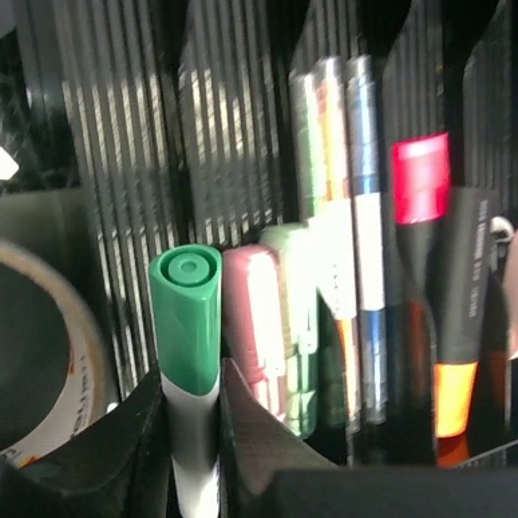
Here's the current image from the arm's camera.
- Hauling the pink cap at (420, 159) over to the green marker at (289, 241), which side of the pink cap at (420, 159) is the trailing side, left or right?
- Right
- Suppose a straight sweep across the picture passes the pink marker at (252, 277) and then the pink cap at (420, 159). Does it end on the right or left side?
- Right
